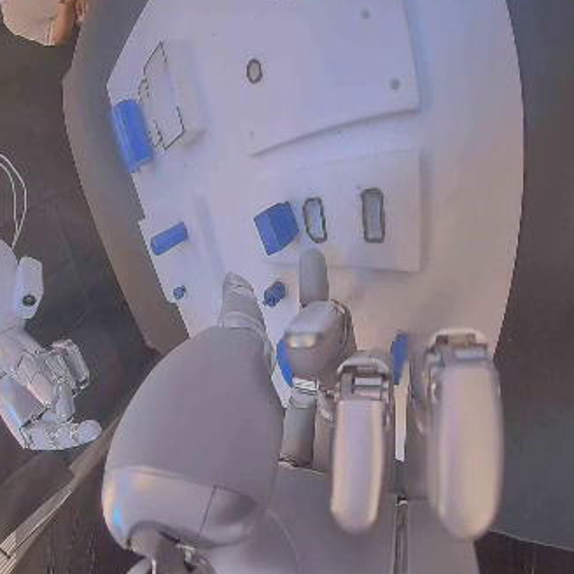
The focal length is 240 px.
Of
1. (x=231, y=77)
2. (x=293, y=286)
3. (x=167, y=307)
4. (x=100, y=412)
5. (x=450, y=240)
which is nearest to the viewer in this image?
(x=450, y=240)

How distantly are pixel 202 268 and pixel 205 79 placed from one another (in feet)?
0.479

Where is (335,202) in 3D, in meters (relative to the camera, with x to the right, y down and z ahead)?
(0.028, -0.040, 0.135)

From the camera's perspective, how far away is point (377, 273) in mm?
145

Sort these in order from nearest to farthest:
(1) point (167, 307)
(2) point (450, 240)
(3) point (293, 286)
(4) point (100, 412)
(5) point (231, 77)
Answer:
(2) point (450, 240) → (5) point (231, 77) → (3) point (293, 286) → (1) point (167, 307) → (4) point (100, 412)

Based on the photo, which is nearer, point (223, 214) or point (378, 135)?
point (378, 135)

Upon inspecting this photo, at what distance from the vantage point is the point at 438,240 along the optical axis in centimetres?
11.4

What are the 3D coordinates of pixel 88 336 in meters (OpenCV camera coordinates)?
(-0.969, 0.162, 0.892)

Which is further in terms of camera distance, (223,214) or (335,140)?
(223,214)

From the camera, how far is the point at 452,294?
4.69 inches

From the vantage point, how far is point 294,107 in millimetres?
126

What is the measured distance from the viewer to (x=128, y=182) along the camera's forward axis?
1.003 feet

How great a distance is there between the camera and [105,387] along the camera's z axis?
3.313 ft

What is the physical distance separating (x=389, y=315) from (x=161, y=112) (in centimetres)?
22.8

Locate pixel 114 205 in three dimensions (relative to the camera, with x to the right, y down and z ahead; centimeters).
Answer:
(-32.6, -13.7, 37.6)

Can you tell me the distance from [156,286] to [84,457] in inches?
47.61

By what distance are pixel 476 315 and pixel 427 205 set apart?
5.8 centimetres

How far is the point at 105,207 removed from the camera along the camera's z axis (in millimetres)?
410

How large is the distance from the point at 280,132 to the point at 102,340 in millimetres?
1286

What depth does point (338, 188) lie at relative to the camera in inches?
5.15

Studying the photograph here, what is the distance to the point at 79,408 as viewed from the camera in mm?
852

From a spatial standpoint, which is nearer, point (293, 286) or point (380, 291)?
point (380, 291)

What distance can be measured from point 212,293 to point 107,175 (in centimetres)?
31.9
